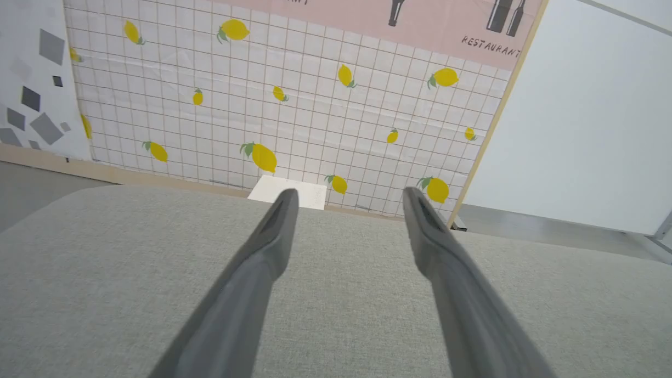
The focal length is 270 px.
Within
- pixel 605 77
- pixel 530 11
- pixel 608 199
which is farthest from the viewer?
pixel 608 199

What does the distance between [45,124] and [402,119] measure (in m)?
1.139

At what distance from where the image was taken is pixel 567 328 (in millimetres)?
265

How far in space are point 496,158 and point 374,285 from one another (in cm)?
102.2

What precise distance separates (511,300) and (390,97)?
2.042ft

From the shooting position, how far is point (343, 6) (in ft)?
2.172

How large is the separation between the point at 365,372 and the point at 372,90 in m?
0.709

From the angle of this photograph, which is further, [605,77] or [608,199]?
[608,199]

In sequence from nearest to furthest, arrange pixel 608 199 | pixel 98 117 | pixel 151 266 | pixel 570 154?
1. pixel 151 266
2. pixel 98 117
3. pixel 570 154
4. pixel 608 199

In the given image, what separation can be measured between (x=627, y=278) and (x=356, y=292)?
0.437m

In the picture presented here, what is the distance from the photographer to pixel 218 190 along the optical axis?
92.6cm

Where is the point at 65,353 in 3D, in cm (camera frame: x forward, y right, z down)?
(17.4, -18.2, 11.1)

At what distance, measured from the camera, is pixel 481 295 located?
0.206ft

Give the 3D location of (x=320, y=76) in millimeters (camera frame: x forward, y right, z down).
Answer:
(745, -44, -321)

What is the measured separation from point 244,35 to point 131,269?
0.666m

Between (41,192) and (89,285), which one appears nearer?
(89,285)

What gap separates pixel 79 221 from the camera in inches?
11.54

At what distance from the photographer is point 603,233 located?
1224 mm

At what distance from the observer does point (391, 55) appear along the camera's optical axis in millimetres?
717

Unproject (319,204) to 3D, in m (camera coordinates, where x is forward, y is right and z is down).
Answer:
(0.808, -0.049, 0.046)

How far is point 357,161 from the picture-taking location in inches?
34.16

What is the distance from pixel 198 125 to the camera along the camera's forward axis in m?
0.817

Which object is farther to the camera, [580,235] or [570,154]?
[580,235]
